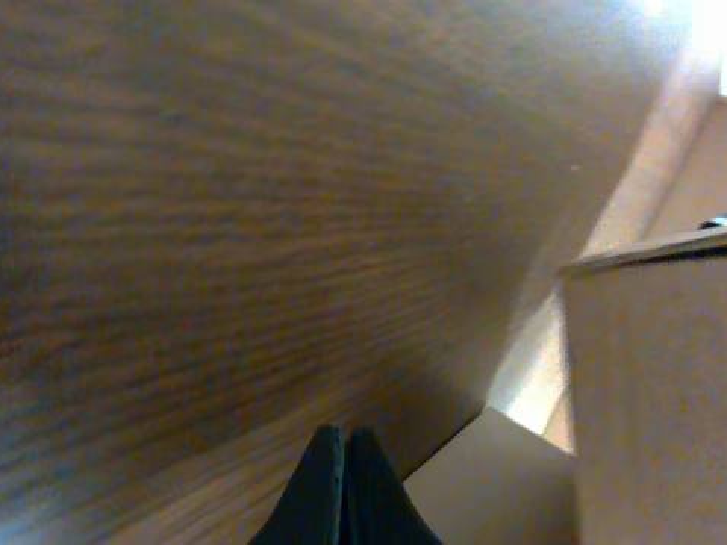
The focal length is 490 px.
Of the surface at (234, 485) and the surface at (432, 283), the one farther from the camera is the surface at (432, 283).
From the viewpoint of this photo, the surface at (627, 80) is 22.6 cm away.
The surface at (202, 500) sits 9.2 cm from the camera.
